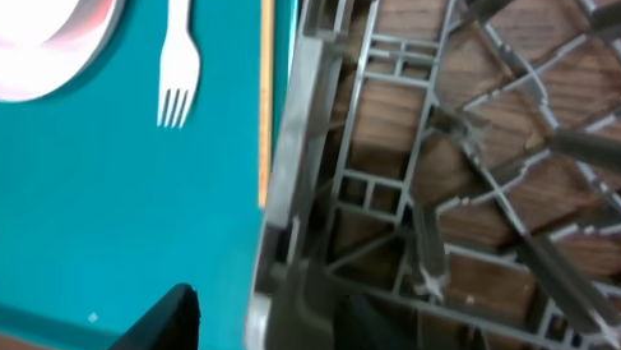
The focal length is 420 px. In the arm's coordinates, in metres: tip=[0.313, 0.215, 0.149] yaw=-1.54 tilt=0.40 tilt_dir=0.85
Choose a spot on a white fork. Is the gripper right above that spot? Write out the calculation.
White fork: at (179, 55)
Where the gripper would land: (340, 179)
Offset right in the picture: about -0.100 m
Offset up in the picture: about 0.070 m
Picture right, in the arm's axes = (cos(yaw), sin(yaw)) = (cos(-1.54), sin(-1.54)) = (0.031, -1.000)
Picture up, in the arm's axes = (-sin(yaw), cos(yaw)) = (1.000, 0.031)
Move = offset right * picture right + offset up * picture up = -0.100 * (0.031, -1.000) + 0.070 * (1.000, 0.031) = (0.067, 0.102) m
New position = tip + move = (0.313, 0.215) + (0.067, 0.102) = (0.380, 0.317) m
Length of the move = sqrt(0.067^2 + 0.102^2) = 0.122 m
Lined up (within 0.02 m)? 0.122 >= 0.02, so no
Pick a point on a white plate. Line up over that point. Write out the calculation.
White plate: at (8, 73)
Where the gripper would land: (340, 179)
Offset right in the picture: about -0.239 m
Offset up in the picture: about 0.061 m
Picture right, in the arm's axes = (cos(yaw), sin(yaw)) = (cos(-1.54), sin(-1.54)) = (0.031, -1.000)
Picture up, in the arm's axes = (-sin(yaw), cos(yaw)) = (1.000, 0.031)
Move = offset right * picture right + offset up * picture up = -0.239 * (0.031, -1.000) + 0.061 * (1.000, 0.031) = (0.054, 0.241) m
New position = tip + move = (0.313, 0.215) + (0.054, 0.241) = (0.367, 0.456) m
Length of the move = sqrt(0.054^2 + 0.241^2) = 0.247 m
Lined up before moving (within 0.02 m)? 0.247 >= 0.02, so no
